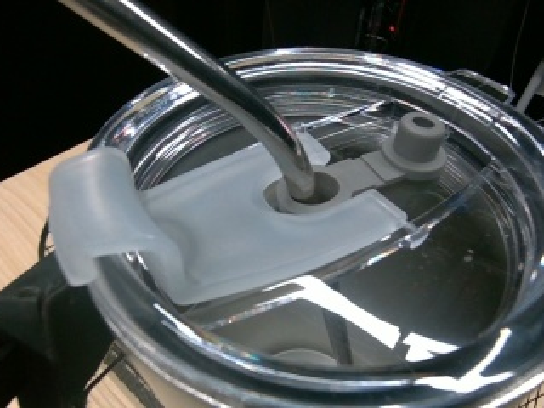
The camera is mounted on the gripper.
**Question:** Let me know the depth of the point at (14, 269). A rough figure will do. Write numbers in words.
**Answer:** thirty-eight centimetres

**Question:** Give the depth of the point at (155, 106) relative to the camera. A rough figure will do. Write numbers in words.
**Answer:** eleven centimetres

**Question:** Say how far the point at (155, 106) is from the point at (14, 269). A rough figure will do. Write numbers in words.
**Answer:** thirty-seven centimetres

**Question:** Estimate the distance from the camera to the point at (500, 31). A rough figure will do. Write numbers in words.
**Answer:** one hundred twenty-nine centimetres

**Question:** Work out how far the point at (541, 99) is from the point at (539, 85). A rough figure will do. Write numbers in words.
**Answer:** thirteen centimetres

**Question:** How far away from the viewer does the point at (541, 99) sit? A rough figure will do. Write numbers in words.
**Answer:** one hundred fifty-one centimetres

